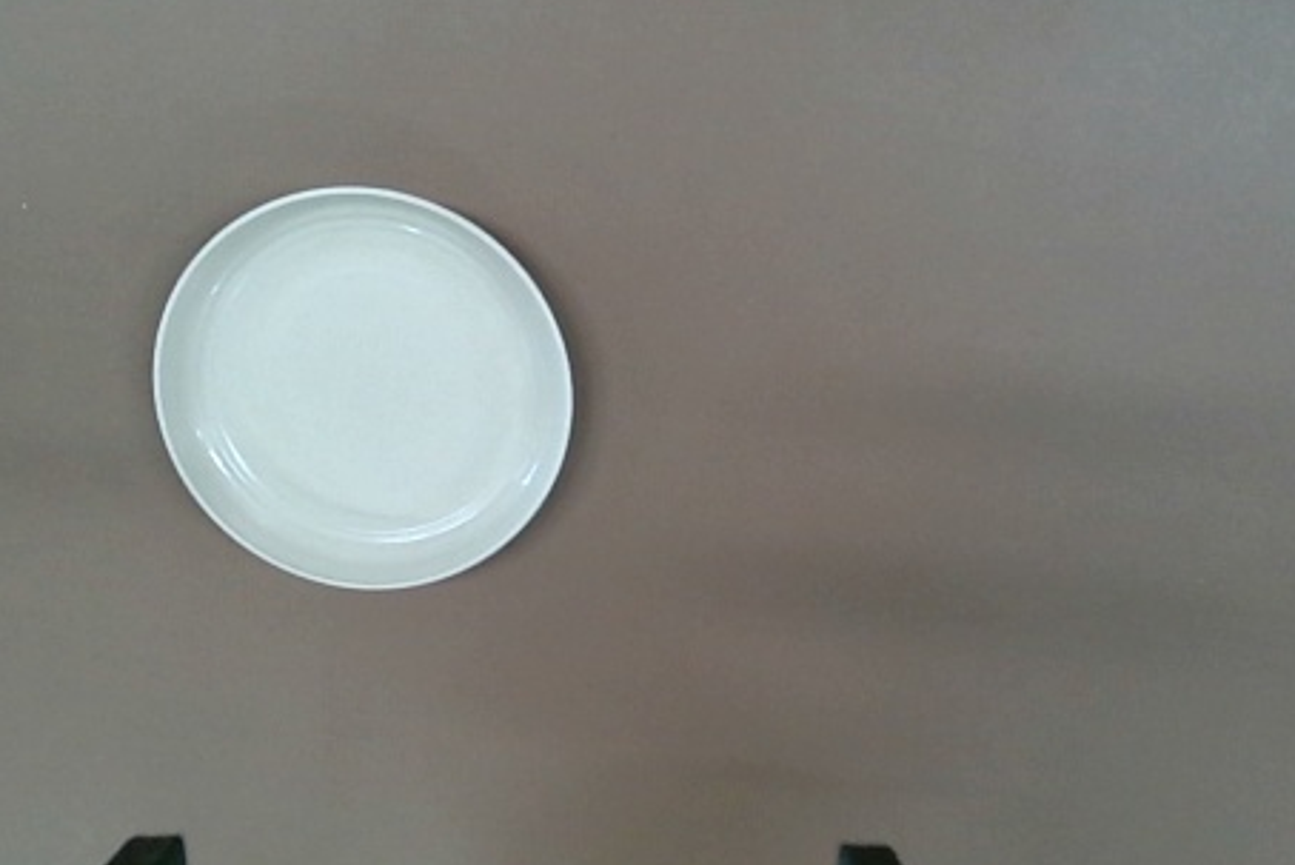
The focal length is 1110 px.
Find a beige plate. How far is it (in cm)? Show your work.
Pixel: (363, 389)
Endpoints: (152, 389), (571, 389)
Span in pixels = 571 - 152 = 419 px
Real span: about 20.0 cm
Depth = focal length * real span / span in pixels = 1110 * 20.0 / 419 = 53.0 cm
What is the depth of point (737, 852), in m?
0.643
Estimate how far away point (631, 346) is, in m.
0.543
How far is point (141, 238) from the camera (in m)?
0.526
